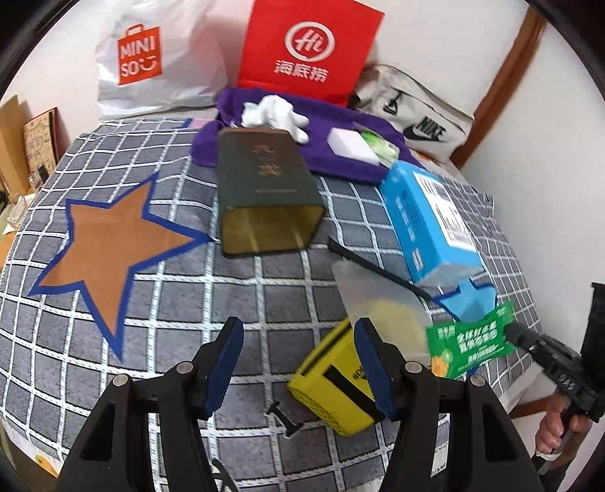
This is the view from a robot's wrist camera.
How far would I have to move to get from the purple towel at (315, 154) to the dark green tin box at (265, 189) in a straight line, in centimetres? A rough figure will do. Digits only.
13
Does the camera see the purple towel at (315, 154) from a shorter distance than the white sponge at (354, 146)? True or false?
true
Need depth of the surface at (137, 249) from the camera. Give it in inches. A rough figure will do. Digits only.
7
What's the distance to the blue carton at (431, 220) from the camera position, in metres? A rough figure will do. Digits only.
0.22
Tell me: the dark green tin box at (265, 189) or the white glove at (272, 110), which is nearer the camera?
dark green tin box
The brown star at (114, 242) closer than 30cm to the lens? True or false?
true
